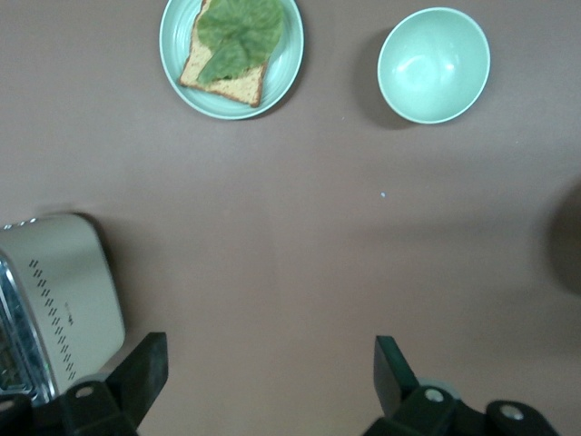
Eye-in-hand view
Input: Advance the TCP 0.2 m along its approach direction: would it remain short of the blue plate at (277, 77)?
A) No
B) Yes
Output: B
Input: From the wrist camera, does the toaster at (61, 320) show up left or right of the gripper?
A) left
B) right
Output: A
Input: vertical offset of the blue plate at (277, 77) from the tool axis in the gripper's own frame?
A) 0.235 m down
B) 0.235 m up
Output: B
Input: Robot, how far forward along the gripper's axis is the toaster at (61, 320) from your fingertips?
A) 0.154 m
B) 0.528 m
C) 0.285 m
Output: C
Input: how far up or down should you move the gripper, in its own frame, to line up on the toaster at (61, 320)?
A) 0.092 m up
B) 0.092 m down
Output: B
